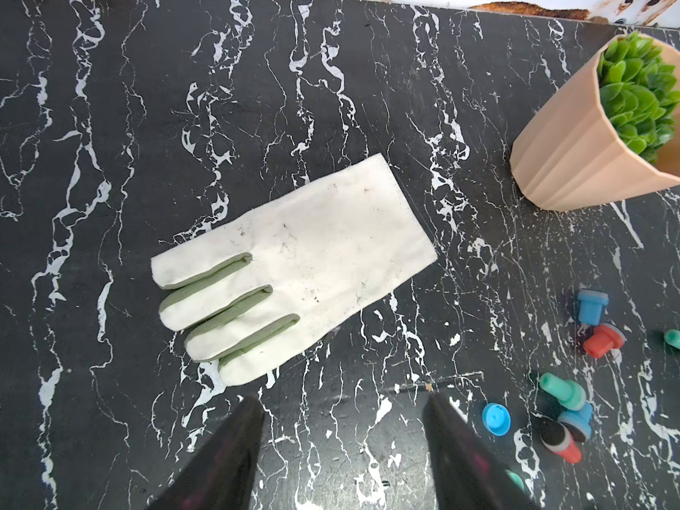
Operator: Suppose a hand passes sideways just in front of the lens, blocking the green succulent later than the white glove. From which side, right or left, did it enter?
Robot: Left
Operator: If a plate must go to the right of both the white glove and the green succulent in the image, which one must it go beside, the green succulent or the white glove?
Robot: The green succulent
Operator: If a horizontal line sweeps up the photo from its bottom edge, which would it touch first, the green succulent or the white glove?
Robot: The white glove
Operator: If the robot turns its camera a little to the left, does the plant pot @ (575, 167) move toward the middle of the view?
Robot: No
